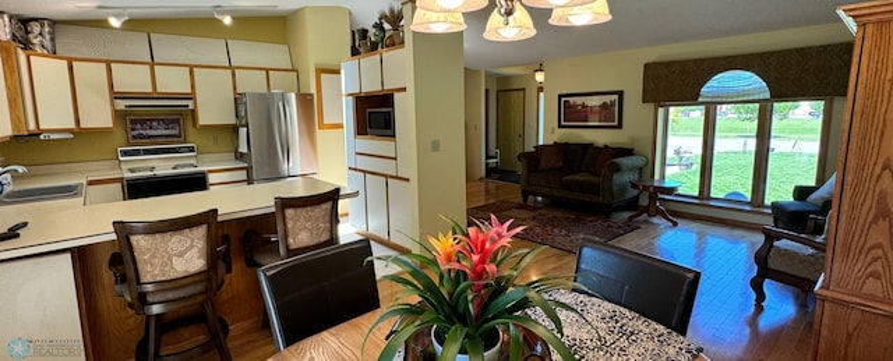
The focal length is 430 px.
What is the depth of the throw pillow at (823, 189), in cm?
378.5
